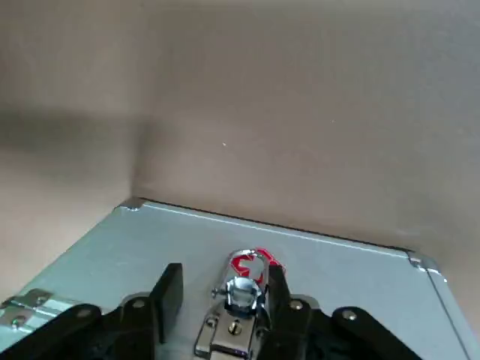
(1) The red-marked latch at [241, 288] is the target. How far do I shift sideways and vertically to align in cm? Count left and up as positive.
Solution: -0.9, -0.5
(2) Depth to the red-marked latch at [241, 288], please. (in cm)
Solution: 15.4
